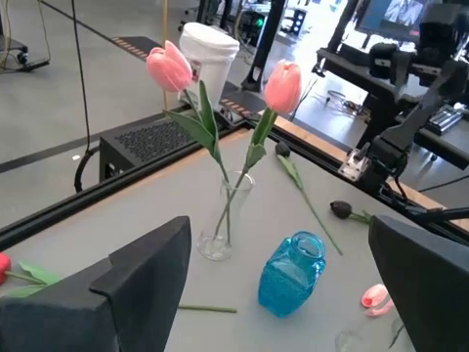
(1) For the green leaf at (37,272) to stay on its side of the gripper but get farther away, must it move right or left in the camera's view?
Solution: Left
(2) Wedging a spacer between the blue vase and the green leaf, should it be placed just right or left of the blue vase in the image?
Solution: Left
